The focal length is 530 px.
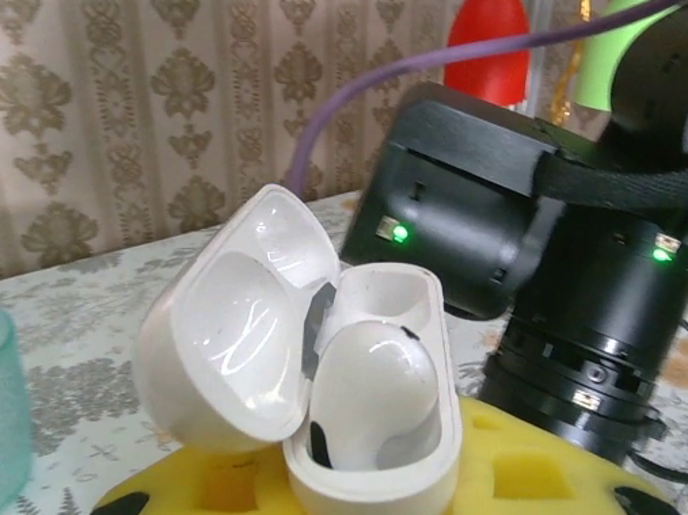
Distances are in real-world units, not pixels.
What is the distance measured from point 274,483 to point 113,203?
0.548 meters

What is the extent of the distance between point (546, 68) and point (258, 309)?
899mm

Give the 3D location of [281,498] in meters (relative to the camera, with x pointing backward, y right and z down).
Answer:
(-0.063, -0.007, 0.028)

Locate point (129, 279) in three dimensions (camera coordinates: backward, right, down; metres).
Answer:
(-0.507, -0.201, 0.021)

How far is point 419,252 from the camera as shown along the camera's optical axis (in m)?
0.169

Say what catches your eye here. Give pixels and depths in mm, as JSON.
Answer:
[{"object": "white charging case", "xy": [369, 454], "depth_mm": 63}]

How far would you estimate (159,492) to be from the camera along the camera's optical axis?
0.065 m

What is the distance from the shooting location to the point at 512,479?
0.070 meters

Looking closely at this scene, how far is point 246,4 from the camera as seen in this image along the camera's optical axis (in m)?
0.557

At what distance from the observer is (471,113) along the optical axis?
162 millimetres

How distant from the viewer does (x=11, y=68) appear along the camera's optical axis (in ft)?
1.506

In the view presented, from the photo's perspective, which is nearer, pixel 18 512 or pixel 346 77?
pixel 18 512

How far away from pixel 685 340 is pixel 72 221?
22.86 inches

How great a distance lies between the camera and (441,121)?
0.160 meters

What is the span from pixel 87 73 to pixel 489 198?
461 mm

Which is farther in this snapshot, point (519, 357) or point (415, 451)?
point (519, 357)

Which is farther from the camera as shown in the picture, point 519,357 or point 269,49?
point 269,49

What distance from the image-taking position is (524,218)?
0.545ft
